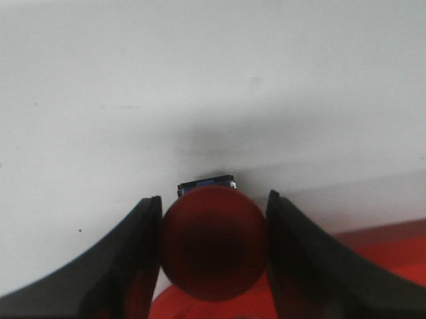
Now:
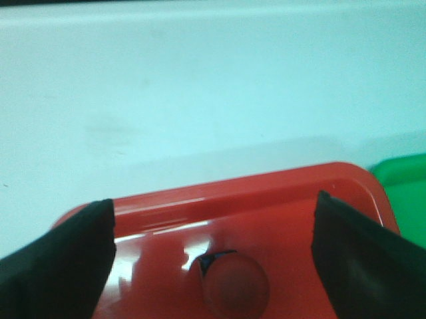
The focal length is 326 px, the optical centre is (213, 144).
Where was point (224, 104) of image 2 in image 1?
[364, 107]
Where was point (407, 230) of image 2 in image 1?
out of view
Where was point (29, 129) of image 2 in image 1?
[102, 151]
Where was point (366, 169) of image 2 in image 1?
out of view
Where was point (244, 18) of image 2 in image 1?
out of view
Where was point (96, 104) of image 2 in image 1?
[186, 112]
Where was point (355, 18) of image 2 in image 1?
out of view
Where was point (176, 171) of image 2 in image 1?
hidden
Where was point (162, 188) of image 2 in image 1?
hidden
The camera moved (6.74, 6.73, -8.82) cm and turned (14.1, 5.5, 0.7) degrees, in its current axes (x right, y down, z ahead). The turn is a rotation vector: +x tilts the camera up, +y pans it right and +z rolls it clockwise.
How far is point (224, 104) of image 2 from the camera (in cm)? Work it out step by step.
Match in image 1: (364, 107)
Lens distortion: small
Corrected for the turn = (364, 107) rotated by (-14.1, -5.5, -0.7) degrees = (328, 186)
Parallax in x = 328 - 224 = 104 px
Pixels from centre = 328 - 213 = 115 px
Depth = (focal length · move right - pixels from centre · move ahead) / parallax = (326 · 6.74 - 115 · (-8.82)) / 104 = (2197.24 - (-1014.3)) / 104 = 3211.54 / 104 = 30.9 cm
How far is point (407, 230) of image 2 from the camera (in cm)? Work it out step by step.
Match in image 1: out of view, so can't triangulate
Depth by eye ≈ 29.1 cm
